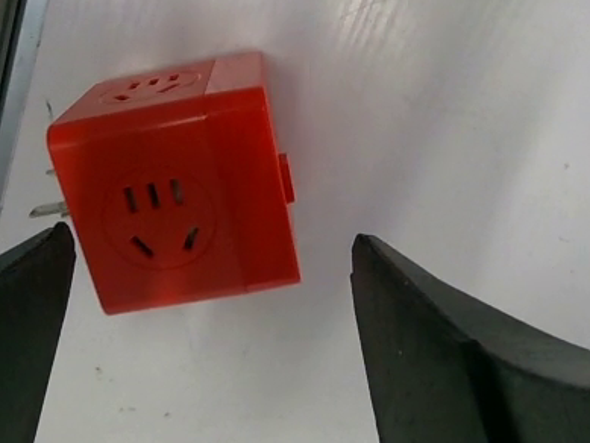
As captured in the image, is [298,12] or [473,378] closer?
[473,378]

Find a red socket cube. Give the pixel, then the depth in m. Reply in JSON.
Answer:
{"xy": [184, 193], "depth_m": 0.154}

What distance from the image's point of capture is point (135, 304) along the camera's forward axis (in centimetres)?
16.9

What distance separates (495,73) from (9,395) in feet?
0.578

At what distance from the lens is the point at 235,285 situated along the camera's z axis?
0.167 m

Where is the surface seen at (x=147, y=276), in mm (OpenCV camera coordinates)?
(-41, 15, 164)

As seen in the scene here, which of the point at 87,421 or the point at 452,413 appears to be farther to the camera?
the point at 87,421

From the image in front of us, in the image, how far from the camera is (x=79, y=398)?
257 millimetres

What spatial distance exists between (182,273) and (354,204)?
8.2cm

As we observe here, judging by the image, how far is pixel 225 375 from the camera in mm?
255

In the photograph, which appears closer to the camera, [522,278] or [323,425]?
[522,278]

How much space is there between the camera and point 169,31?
191mm

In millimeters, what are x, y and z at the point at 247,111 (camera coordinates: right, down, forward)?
(-12, -27, 146)

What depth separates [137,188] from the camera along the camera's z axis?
0.499 ft

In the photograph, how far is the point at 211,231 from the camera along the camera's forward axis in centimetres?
15.9

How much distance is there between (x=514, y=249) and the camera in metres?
0.237

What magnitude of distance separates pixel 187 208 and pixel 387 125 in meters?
0.088
